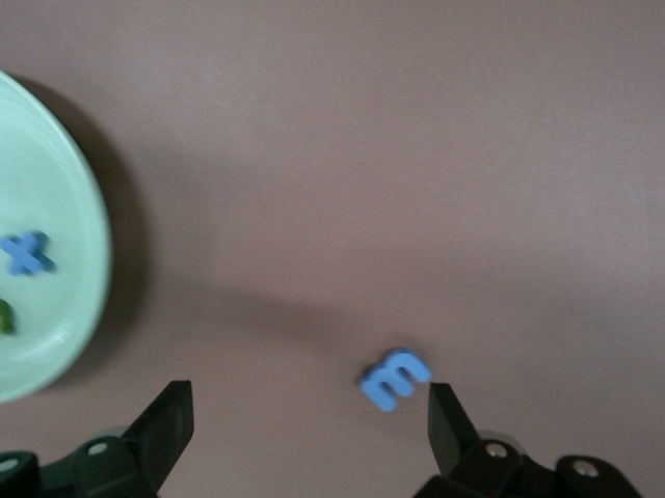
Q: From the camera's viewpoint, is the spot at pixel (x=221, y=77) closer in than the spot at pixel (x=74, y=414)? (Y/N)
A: Y
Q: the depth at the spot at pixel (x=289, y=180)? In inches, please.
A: From the lens, the spot at pixel (x=289, y=180) is about 8.8 inches away.
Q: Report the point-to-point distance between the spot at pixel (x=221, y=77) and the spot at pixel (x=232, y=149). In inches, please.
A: The distance separating the spot at pixel (x=221, y=77) and the spot at pixel (x=232, y=149) is roughly 1.5 inches.
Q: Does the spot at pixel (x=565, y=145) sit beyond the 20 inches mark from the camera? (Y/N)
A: N
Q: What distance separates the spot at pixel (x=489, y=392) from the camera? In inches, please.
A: From the viewpoint of this photo, the spot at pixel (x=489, y=392) is 9.3 inches away.
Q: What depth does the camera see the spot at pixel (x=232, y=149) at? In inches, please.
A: The picture puts the spot at pixel (x=232, y=149) at a depth of 8.7 inches.
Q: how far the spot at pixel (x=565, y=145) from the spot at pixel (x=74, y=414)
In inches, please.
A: From the spot at pixel (x=565, y=145) to the spot at pixel (x=74, y=414) it is 13.2 inches.
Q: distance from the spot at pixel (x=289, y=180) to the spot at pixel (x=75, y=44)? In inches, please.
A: The spot at pixel (x=289, y=180) and the spot at pixel (x=75, y=44) sit about 5.5 inches from each other.
